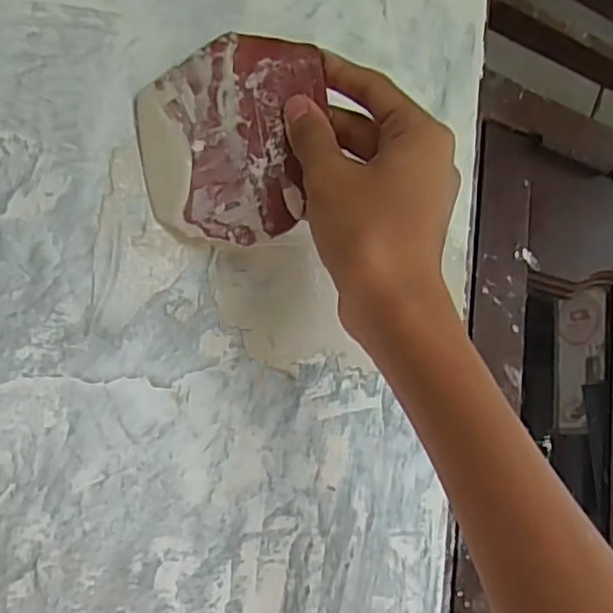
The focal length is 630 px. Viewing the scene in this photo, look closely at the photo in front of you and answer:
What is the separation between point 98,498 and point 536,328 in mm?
386

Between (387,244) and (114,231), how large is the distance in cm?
14.0

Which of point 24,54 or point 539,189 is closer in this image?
point 24,54

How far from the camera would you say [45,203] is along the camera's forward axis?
11.53 inches

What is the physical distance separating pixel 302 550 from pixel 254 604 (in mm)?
36

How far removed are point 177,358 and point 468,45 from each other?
289mm

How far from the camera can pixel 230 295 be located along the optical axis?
331 millimetres

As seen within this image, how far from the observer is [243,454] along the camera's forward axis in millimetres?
325

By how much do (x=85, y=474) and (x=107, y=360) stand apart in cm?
5.3

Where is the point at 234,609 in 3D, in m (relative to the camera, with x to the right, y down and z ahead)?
(-0.036, 0.151, 0.314)

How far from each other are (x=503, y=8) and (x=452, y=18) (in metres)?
0.123

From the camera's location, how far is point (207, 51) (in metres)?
0.309

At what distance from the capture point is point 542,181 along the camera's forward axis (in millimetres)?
495

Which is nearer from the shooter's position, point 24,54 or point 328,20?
point 24,54

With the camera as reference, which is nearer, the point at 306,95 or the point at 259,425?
the point at 306,95

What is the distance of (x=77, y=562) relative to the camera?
0.282 meters

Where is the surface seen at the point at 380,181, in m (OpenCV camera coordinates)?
(0.029, -0.050, 0.252)

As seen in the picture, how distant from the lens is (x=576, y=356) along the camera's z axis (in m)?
0.521

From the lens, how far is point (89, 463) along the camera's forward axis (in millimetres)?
289

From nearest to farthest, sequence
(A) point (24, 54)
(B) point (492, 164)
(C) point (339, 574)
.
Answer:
1. (A) point (24, 54)
2. (C) point (339, 574)
3. (B) point (492, 164)

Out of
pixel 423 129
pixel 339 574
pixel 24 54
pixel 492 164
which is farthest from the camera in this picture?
pixel 492 164

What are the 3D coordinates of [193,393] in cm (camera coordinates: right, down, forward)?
(-5.6, 4.3, 31.6)

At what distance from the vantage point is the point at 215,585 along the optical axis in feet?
1.020
